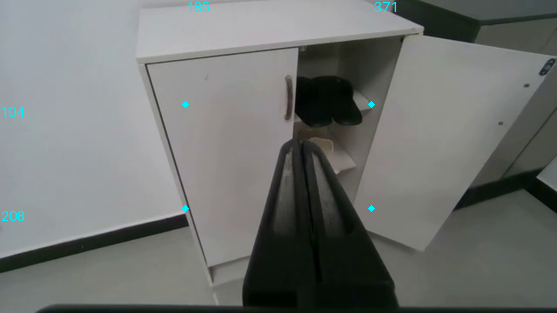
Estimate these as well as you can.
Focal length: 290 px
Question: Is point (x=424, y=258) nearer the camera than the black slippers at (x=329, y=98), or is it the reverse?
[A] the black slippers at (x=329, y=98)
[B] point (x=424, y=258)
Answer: A

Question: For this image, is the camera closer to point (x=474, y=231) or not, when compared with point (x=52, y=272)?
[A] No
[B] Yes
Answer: A

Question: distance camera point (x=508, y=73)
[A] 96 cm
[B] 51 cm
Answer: B

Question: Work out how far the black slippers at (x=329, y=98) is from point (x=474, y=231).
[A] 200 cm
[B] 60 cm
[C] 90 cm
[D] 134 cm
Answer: C

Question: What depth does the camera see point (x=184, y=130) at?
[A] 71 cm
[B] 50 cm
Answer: B

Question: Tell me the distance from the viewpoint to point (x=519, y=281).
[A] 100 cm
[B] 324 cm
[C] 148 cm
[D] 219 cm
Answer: A

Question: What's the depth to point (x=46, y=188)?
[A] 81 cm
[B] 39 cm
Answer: A

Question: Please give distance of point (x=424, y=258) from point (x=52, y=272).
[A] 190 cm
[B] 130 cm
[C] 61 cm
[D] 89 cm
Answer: B

